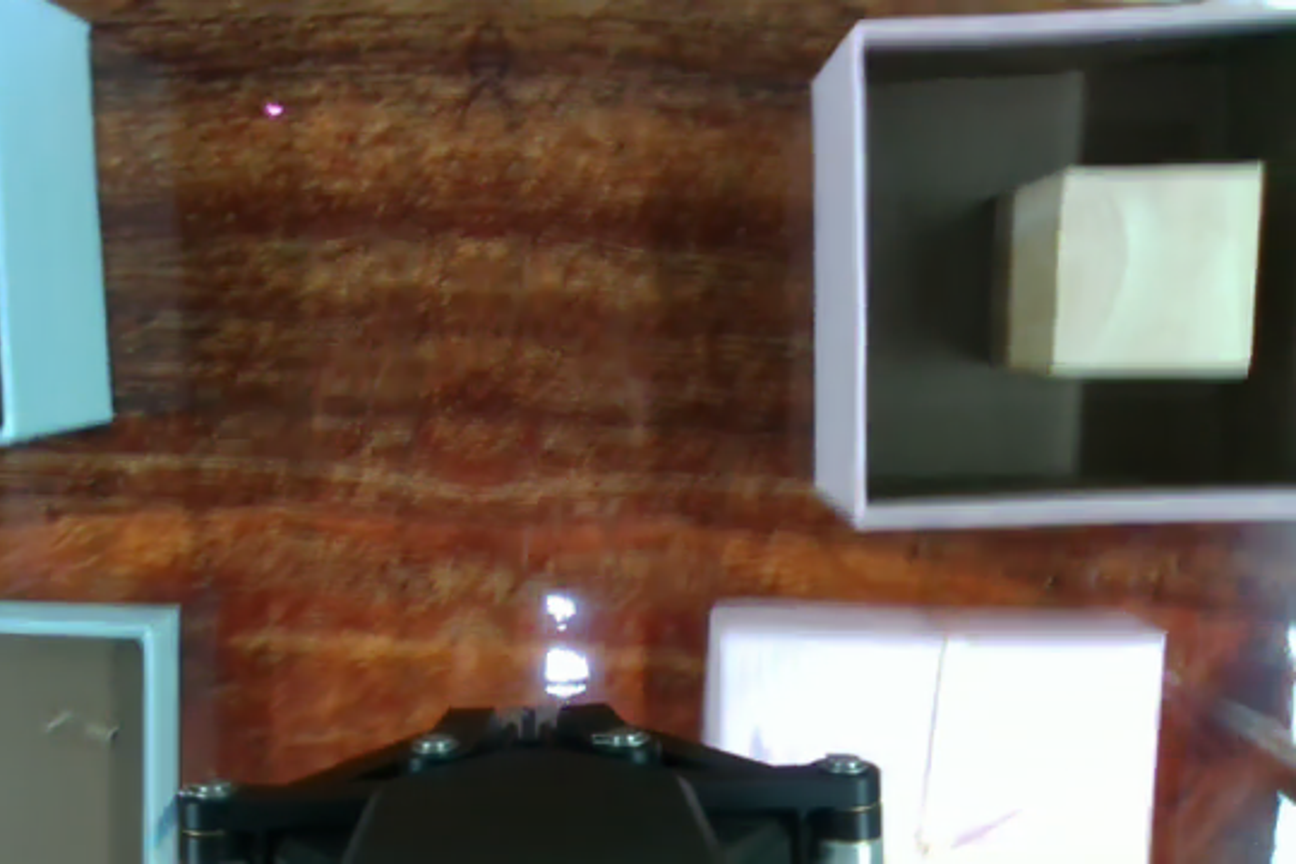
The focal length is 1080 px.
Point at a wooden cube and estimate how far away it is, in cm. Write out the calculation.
Position in the image: (1134, 238)
Endpoints: (1132, 169), (1132, 375)
Size in the image = 375 - 169 = 206 px
True size ≈ 6.2 cm
Distance from the camera = focal length * true size / size in the image = 1080 * 6.2 / 206 = 32.5 cm
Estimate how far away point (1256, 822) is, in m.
0.410
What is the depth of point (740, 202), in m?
0.399
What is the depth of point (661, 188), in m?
0.400
